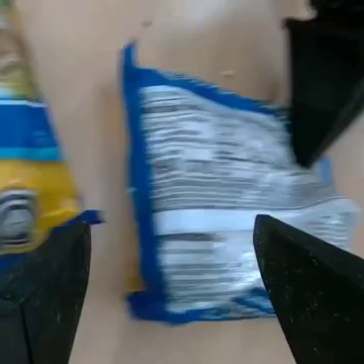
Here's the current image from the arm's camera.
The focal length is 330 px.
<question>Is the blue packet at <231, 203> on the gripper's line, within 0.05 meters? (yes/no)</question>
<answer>yes</answer>
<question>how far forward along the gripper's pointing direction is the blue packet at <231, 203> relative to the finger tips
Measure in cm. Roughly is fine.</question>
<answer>About 5 centimeters, forward only.</answer>
